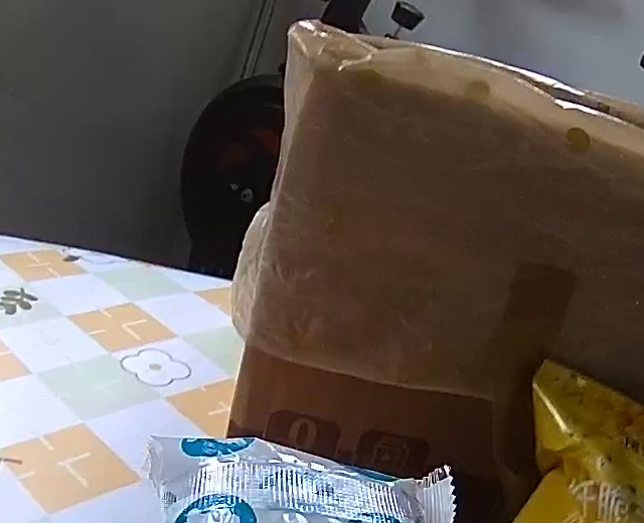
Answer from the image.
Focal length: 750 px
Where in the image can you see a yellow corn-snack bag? 623,501
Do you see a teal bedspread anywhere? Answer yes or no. no
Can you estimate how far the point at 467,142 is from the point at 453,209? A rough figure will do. approximately 3cm
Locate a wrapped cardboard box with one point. 522,264
